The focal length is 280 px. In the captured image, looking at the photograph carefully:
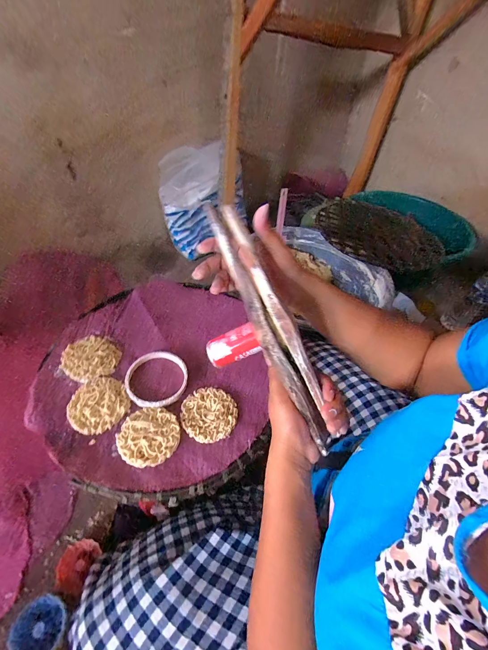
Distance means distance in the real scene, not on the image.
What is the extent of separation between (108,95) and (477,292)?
42.83 inches

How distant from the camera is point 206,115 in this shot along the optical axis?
0.775m

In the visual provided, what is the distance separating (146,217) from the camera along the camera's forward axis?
2.981 ft

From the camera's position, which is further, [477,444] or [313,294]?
[313,294]

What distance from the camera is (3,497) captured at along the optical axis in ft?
1.605

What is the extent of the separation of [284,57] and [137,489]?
1.020 m

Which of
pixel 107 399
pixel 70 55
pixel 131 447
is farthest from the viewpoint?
pixel 70 55

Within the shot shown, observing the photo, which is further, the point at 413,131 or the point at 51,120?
the point at 413,131

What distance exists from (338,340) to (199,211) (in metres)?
0.714

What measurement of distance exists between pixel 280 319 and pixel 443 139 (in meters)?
1.032

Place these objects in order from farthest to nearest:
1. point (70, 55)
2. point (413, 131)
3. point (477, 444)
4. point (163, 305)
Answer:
point (413, 131), point (70, 55), point (163, 305), point (477, 444)

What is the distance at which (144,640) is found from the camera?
29.8cm

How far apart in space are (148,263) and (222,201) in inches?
13.07

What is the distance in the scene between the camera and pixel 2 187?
0.713 m

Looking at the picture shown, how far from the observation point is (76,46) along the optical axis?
62.8cm

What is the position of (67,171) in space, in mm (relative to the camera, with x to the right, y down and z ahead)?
(-476, -413, 756)

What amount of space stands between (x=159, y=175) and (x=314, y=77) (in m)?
0.515

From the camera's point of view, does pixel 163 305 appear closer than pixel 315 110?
Yes

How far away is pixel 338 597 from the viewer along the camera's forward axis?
0.662 feet

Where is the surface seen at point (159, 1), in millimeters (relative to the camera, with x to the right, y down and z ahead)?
(-182, -701, 608)

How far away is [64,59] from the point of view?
2.063ft

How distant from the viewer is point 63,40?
2.003 ft

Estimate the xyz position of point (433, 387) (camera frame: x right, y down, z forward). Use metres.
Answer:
(0.236, 0.078, 0.350)
